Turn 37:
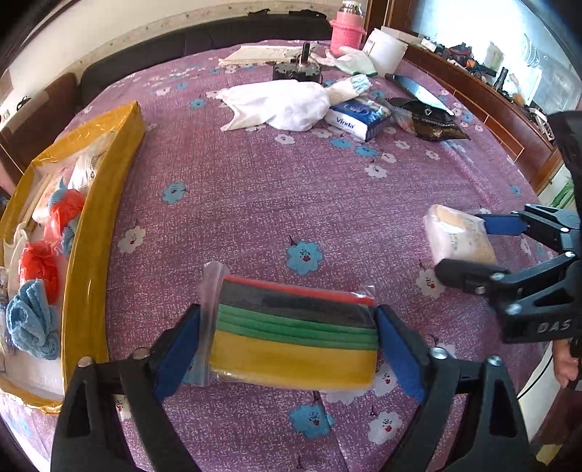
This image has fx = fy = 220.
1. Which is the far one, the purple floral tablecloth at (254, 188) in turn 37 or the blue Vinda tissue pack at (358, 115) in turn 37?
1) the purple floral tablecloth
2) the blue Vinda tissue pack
2
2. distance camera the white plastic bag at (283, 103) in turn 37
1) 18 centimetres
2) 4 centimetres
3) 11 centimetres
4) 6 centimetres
1
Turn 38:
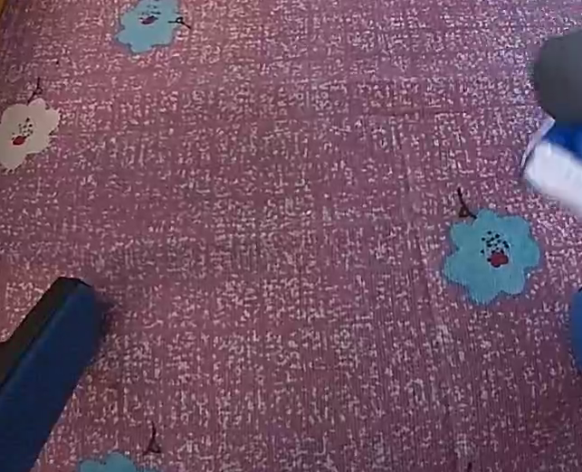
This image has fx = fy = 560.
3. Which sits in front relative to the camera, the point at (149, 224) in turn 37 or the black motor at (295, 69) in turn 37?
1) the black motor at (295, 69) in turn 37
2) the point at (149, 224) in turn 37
2
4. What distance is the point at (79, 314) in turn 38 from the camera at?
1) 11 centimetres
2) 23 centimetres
1
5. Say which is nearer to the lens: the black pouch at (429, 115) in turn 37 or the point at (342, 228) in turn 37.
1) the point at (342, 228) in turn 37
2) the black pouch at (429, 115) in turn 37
1
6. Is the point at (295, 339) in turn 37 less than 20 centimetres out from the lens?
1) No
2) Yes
2
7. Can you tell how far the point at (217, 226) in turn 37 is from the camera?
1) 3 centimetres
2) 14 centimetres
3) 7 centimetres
2
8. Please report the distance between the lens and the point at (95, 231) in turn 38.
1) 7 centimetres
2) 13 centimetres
2
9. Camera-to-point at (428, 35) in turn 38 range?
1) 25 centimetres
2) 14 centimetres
2
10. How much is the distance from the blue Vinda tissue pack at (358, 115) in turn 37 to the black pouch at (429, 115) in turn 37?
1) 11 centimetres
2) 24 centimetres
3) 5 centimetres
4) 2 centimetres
1
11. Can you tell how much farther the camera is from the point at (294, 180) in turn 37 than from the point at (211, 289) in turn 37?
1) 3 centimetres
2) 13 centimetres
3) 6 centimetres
3
